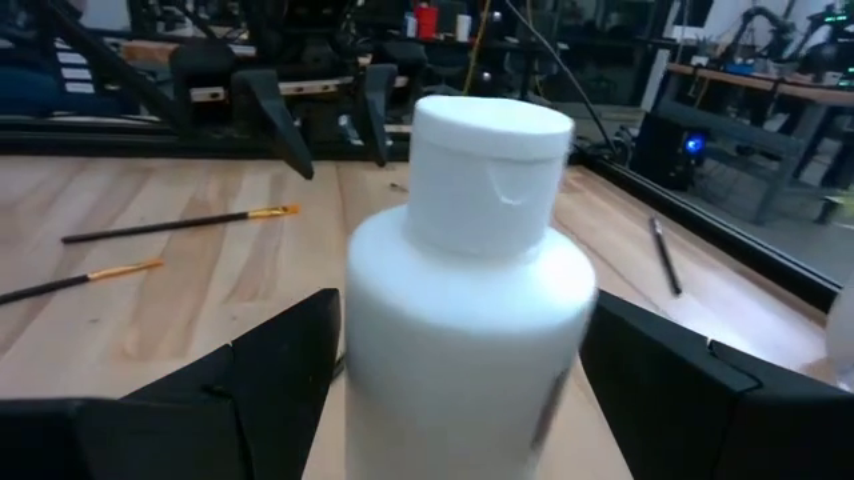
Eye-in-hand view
Measured at the fingertips, my distance to the white flip cap @ (490, 144) is 2 inches.
Pointing the TCP at the white squeeze bottle @ (473, 282) means moving it in the image up.
The range from the camera to the white squeeze bottle @ (473, 282) is 3 inches.
